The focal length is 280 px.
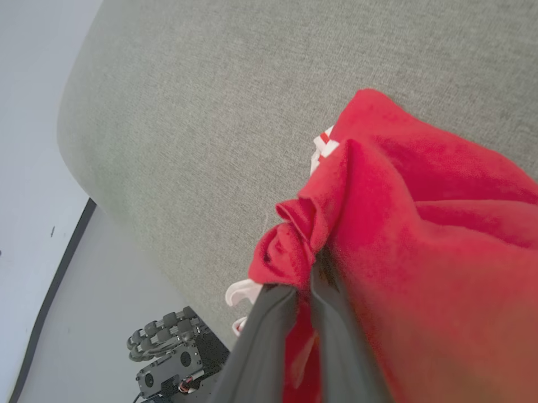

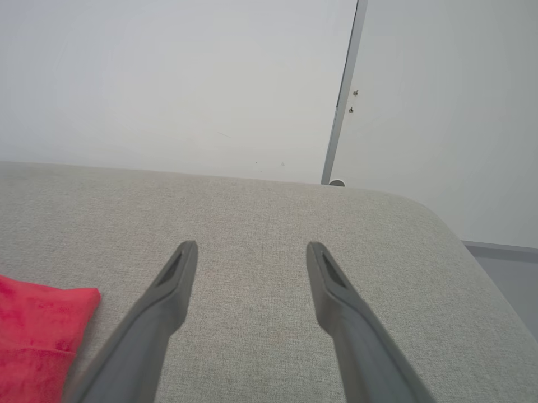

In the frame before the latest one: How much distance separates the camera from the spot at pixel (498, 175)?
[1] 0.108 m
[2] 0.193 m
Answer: 1
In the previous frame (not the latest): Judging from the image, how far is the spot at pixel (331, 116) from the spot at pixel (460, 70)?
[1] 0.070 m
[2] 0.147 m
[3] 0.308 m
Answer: 1
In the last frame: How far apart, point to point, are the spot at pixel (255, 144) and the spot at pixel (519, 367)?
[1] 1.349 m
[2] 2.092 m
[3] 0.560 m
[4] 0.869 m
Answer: 3
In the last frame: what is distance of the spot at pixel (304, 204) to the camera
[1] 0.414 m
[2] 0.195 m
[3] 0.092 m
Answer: 1
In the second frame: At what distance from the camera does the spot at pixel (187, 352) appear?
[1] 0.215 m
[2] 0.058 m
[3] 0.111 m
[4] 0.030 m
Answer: 1
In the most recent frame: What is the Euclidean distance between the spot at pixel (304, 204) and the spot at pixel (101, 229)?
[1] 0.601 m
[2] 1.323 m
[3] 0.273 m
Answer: 3
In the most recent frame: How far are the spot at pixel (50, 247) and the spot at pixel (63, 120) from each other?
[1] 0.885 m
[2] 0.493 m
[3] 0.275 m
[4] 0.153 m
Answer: 2
